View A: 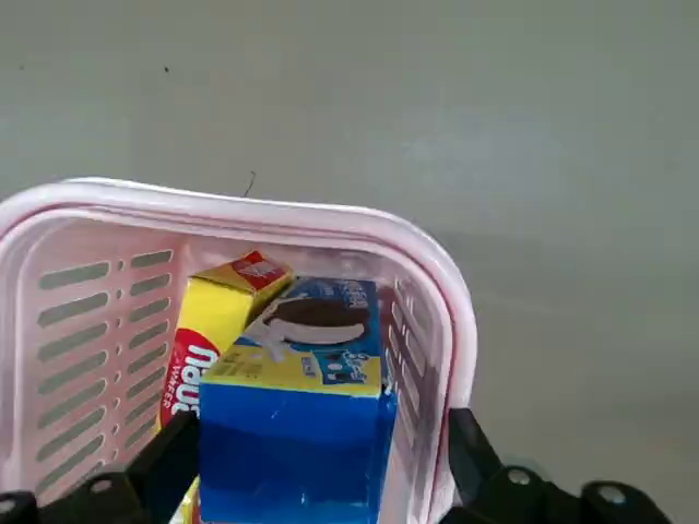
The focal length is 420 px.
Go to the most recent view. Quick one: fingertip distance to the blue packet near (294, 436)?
My estimate: 0.8 inches.
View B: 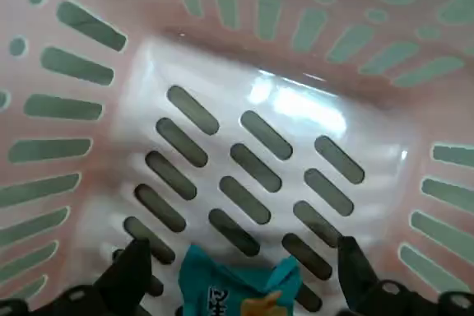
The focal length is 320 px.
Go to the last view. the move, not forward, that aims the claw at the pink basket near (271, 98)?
Move 0.5 inches to the right and 2.7 inches up.
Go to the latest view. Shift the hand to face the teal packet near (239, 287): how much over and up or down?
Approximately 0.1 inches to the left and 0.5 inches down.
